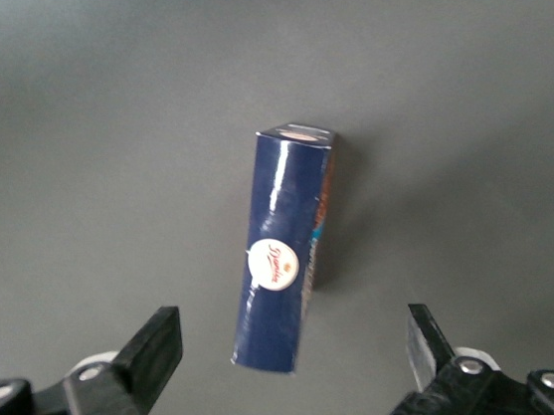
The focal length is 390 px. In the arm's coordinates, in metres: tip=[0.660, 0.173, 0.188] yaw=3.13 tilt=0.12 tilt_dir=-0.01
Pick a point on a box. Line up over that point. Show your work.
Box: at (284, 246)
Going straight down, the gripper lands at: (310, 250)
Error right in the image ~ -0.013 m
Error up in the image ~ 0.005 m
Image right, in the arm's axes = (cos(yaw), sin(yaw)) = (cos(3.13), sin(3.13)) = (-1.000, 0.012)
Image up, in the arm's axes = (-sin(yaw), cos(yaw)) = (-0.012, -1.000)
Move = error right * image right + error up * image up = -0.013 * (-1.000, 0.012) + 0.005 * (-0.012, -1.000) = (0.013, -0.005) m
New position = tip + move = (0.660, 0.173) + (0.013, -0.005) = (0.673, 0.168) m
Distance to move = sqrt(0.013**2 + (-0.005)**2) = 0.014 m
Already lined up (within 0.02 m)? 0.014 < 0.02, so yes
